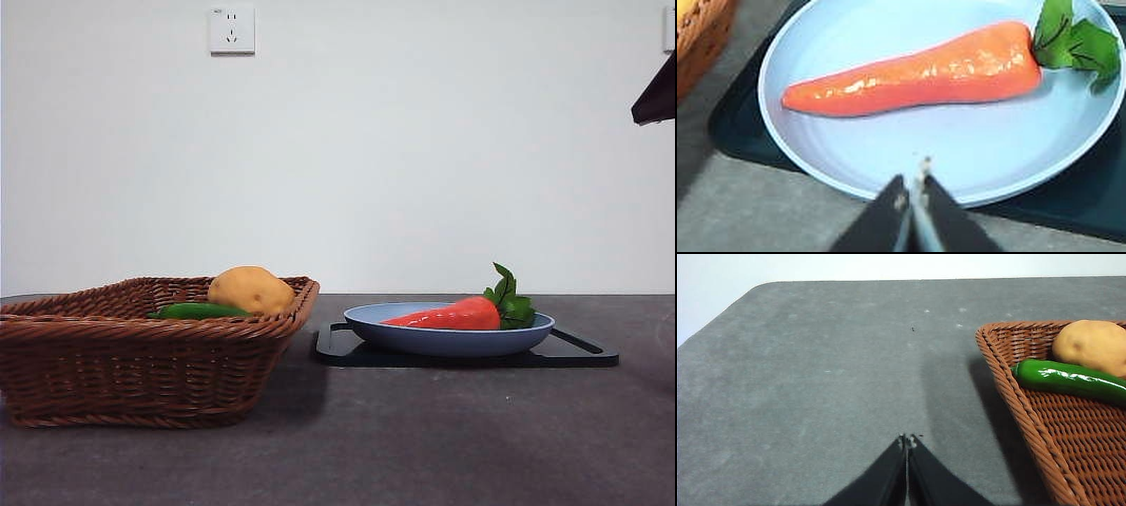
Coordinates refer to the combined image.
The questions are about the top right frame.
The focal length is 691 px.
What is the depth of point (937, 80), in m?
0.357
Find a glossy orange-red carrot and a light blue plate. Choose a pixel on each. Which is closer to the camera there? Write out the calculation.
Glossy orange-red carrot: pixel (916, 72), depth ≈ 35.8 cm
Light blue plate: pixel (856, 26), depth ≈ 42.3 cm
Depths: 35.8 < 42.3
Answer: glossy orange-red carrot
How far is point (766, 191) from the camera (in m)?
0.359
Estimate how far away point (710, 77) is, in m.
0.426
